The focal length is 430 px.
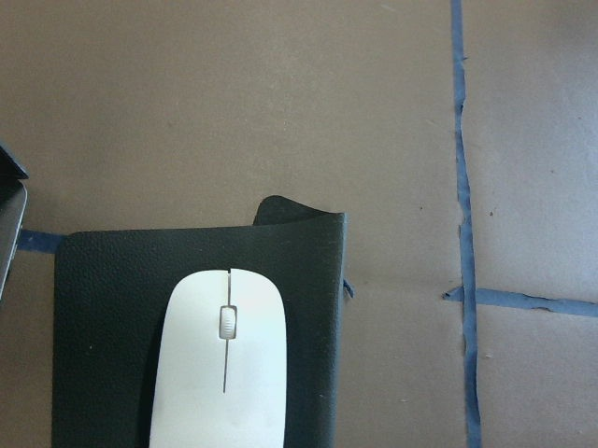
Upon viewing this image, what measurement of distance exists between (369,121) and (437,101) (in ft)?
0.201

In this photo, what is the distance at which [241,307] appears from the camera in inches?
8.02

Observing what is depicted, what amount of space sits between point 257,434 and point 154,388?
5.4cm

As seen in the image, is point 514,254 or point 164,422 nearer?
point 164,422

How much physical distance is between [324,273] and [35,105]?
0.174m

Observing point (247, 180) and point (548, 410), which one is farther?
point (548, 410)

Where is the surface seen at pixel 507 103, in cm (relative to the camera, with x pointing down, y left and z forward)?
(-9.5, -16.0, 33.3)

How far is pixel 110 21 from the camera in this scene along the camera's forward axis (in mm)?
251

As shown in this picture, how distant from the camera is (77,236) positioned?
0.211 metres

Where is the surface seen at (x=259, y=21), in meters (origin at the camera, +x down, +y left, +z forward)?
(-0.134, 0.026, 0.283)

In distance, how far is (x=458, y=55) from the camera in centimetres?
33.0

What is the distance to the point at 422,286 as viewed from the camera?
266 mm

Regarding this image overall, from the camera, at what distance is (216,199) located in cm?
24.1

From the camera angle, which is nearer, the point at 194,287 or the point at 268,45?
the point at 194,287

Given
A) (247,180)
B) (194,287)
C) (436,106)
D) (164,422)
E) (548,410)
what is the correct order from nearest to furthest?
1. (164,422)
2. (194,287)
3. (247,180)
4. (548,410)
5. (436,106)

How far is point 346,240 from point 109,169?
0.447ft

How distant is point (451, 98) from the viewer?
0.316 m

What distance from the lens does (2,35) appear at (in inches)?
9.02

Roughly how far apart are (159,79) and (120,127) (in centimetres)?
3.8

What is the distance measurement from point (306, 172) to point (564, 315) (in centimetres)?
20.1

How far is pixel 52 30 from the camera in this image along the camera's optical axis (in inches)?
9.38

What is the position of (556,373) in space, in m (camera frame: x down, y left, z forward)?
(0.095, -0.165, 0.279)

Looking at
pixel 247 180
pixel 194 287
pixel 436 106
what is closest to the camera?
pixel 194 287
